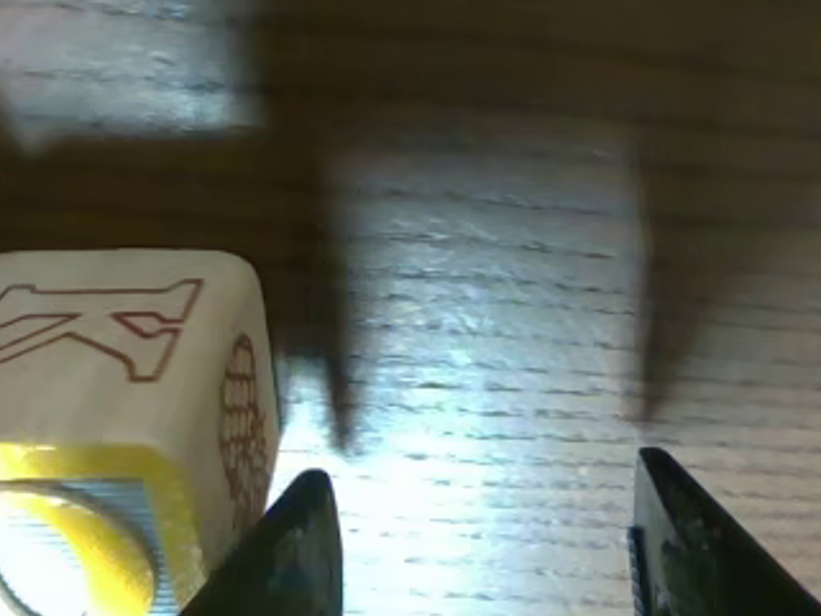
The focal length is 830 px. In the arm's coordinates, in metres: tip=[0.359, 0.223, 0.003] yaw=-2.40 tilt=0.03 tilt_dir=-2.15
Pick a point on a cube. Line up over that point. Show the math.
Cube: pixel (42, 463)
Going straight down, the gripper lands at: (458, 464)
Offset right in the image ≈ -0.033 m
Offset up in the image ≈ 0.026 m
Image right, in the arm's axes = (cos(yaw), sin(yaw)) = (cos(-2.40), sin(-2.40)) = (-0.737, -0.675)
Image up, in the arm's axes = (-sin(yaw), cos(yaw)) = (0.675, -0.737)
Move = offset right × image right + offset up × image up = -0.033 × (-0.737, -0.675) + 0.026 × (0.675, -0.737) = (0.042, 0.003) m
New position = tip + move = (0.359, 0.223) + (0.042, 0.003) = (0.401, 0.226) m
Length of the move = √(0.042² + 0.003²) = 0.042 m
Lined up already (within 0.02 m)? 0.042 ≥ 0.02, so no
